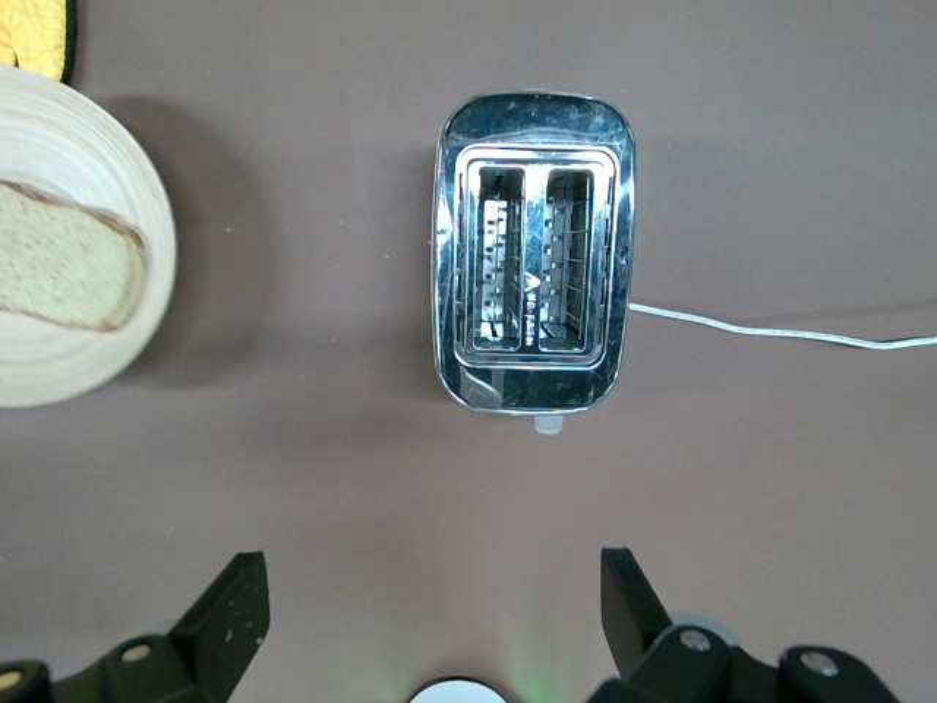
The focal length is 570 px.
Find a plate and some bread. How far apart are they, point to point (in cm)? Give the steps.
Plate: pixel (63, 147), depth: about 55.9 cm
Bread: pixel (73, 264), depth: about 59.2 cm
Difference across the image: about 11.2 cm
Depth difference = 59.2 - 55.9 = 3.3 cm
Distance = sqrt(difference across the image^2 + depth difference^2) = sqrt(11.2^2 + 3.3^2) = 11.7 cm
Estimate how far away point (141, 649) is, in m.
0.105
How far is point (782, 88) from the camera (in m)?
0.584
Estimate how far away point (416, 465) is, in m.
0.661
